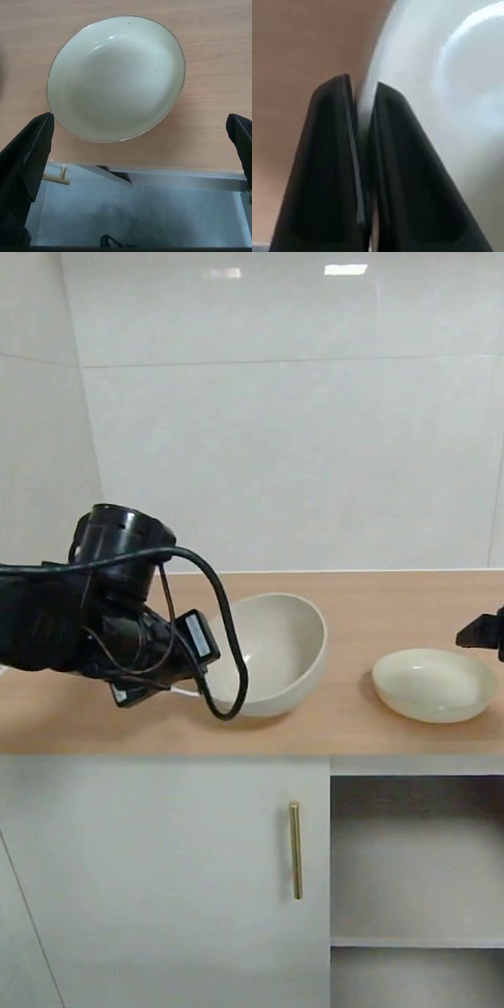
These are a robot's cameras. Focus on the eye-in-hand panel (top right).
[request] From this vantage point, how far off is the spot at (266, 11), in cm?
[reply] Around 16.6 cm.
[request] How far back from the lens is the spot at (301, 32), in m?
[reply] Roughly 0.174 m from the viewpoint.
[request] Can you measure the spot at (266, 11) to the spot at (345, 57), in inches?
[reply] It comes to 1.4 in.
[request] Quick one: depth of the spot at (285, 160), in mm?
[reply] About 167 mm from the camera.
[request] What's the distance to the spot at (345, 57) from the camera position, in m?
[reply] The camera is 0.185 m from the spot at (345, 57).
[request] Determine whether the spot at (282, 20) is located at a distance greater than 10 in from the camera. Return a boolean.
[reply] False
